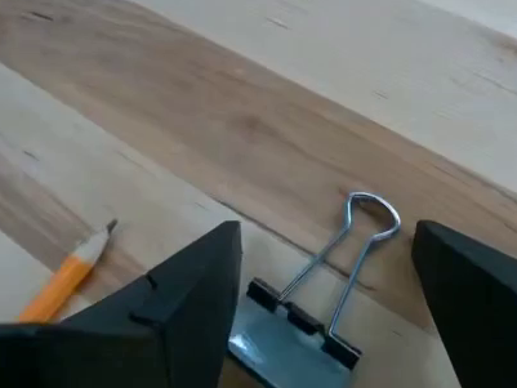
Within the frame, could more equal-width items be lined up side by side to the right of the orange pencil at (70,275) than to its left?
yes

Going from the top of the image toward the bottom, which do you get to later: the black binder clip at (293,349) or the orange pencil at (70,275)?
the black binder clip

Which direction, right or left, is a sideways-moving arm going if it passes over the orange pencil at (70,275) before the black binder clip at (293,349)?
right

